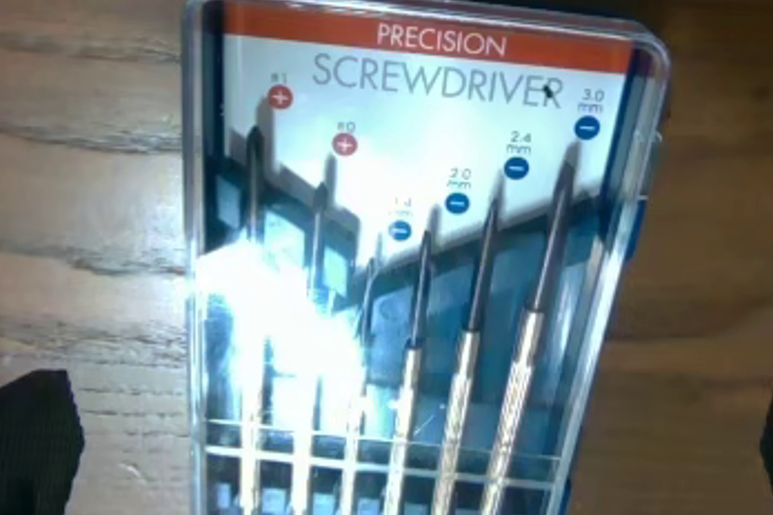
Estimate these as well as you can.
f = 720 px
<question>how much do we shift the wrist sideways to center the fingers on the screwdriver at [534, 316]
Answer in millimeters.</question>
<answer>21 mm to the right</answer>
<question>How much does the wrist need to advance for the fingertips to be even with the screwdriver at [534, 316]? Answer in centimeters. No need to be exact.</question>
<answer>4 cm</answer>
